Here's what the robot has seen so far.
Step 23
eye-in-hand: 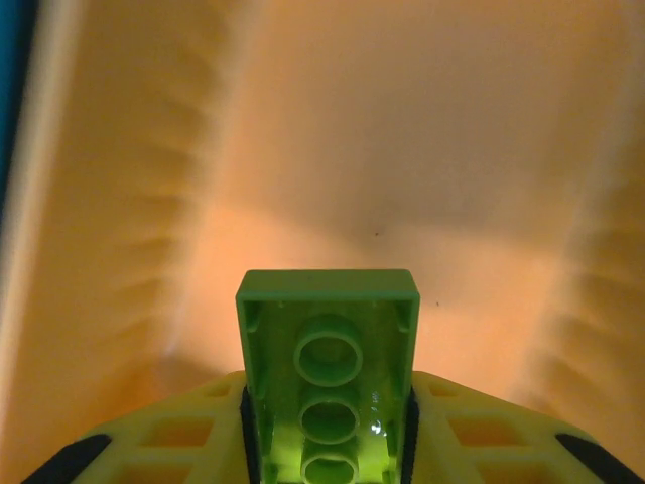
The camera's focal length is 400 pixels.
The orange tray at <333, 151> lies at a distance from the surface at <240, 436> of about 4.0 in.
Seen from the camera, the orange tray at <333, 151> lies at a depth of 5.5 in.
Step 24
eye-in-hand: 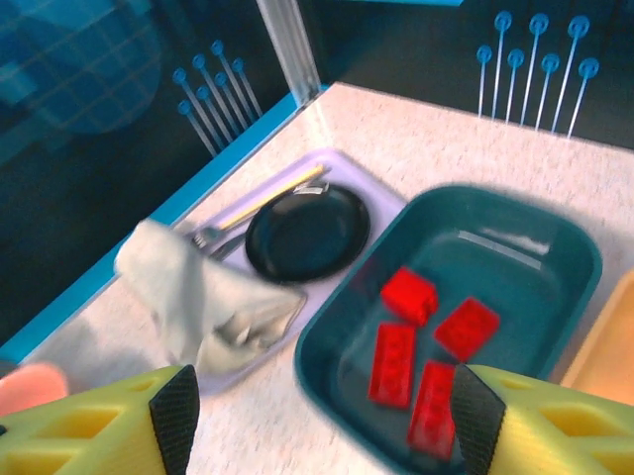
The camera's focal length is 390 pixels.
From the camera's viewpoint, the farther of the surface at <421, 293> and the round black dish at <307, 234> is the round black dish at <307, 234>.
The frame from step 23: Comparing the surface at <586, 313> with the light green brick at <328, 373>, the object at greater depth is the surface at <586, 313>.
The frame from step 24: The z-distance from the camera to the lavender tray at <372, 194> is 18.8 in.
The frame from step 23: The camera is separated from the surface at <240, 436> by 2.5 in.
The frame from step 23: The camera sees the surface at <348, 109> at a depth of 5.4 in.
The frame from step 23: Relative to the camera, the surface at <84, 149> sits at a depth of 3.7 in.
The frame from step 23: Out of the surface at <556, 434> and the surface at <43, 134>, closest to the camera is the surface at <556, 434>.
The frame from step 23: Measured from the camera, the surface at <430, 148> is 5.4 in away.
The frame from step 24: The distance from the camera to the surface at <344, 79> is 25.6 in.
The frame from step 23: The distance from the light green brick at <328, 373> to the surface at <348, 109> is 3.7 in.
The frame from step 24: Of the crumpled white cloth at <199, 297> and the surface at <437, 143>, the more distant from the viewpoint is the surface at <437, 143>.
